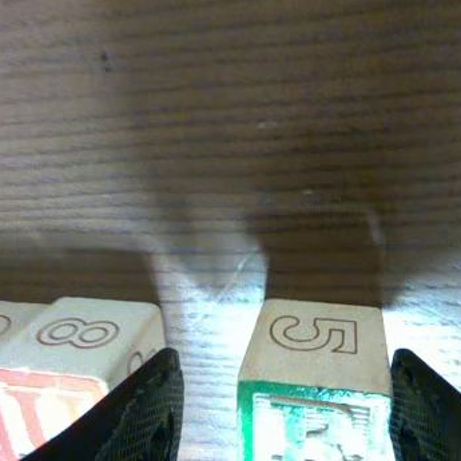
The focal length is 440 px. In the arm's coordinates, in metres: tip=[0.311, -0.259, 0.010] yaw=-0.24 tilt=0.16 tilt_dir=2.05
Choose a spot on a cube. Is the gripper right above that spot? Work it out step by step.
Cube: at (313, 378)
Spot straight below the gripper: (275, 374)
Gap right in the picture ≈ 0.009 m
Gap up in the picture ≈ 0.007 m
Picture right, in the arm's axes = (cos(yaw), sin(yaw)) = (cos(-0.24), sin(-0.24)) = (0.971, -0.238)
Picture up, in the arm's axes = (-sin(yaw), cos(yaw)) = (0.238, 0.971)
Move = gap right × picture right + gap up × picture up = 0.009 × (0.971, -0.238) + 0.007 × (0.238, 0.971) = (0.010, 0.005) m
New position = tip + move = (0.311, -0.259) + (0.010, 0.005) = (0.321, -0.254) m
Length of the move = √(0.010² + 0.005²) = 0.011 m
Lined up (within 0.02 m)? 0.011 < 0.02, so yes
